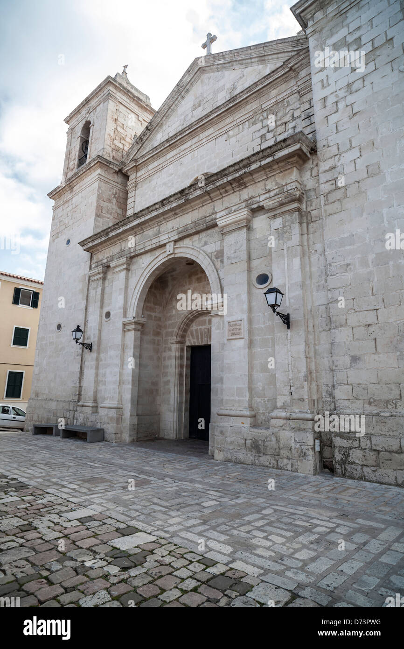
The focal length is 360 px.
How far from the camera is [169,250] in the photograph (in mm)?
9891

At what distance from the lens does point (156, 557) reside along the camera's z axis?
9.59 ft

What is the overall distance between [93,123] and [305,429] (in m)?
15.1

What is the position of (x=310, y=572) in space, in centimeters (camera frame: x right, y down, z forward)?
(83, 188, 270)

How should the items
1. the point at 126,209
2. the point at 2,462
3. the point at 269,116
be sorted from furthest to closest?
the point at 126,209 > the point at 269,116 > the point at 2,462

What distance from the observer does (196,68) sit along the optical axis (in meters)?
11.3

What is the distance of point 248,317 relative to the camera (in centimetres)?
754

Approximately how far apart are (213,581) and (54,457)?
20.1 ft

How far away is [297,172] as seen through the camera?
7.26 meters

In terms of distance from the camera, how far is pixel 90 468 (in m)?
6.56

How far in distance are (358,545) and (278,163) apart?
6.75 metres

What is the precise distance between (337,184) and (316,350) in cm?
311

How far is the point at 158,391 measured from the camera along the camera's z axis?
37.6 feet

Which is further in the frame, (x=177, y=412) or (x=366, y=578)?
(x=177, y=412)

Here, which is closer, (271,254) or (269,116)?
(271,254)

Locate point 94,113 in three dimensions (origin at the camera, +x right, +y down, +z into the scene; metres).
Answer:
(-4.60, -8.98, 15.18)

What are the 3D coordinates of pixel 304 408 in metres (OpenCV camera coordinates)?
(1.83, 1.49, 6.32)

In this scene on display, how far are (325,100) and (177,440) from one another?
9.35 m

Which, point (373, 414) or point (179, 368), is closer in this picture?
point (373, 414)

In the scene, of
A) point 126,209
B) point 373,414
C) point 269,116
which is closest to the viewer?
point 373,414

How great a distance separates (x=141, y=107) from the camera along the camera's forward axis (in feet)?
51.1

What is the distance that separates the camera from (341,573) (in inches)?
106

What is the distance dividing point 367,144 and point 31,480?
26.2 feet
